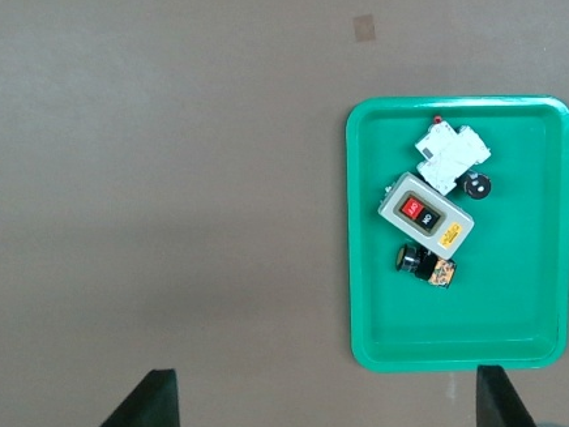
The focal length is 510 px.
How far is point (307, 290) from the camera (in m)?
0.632
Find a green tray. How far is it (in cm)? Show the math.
Pixel: (501, 314)
Edge pixels: (459, 98), (463, 369)
Size in pixels = sqrt((463 - 459)**2 + (369 - 98)**2) = 271 px
Real size ~ 32.8 cm
Depth = focal length * real size / size in pixels = 510 * 32.8 / 271 = 61.7 cm
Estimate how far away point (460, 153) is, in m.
0.578
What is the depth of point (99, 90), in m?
0.599
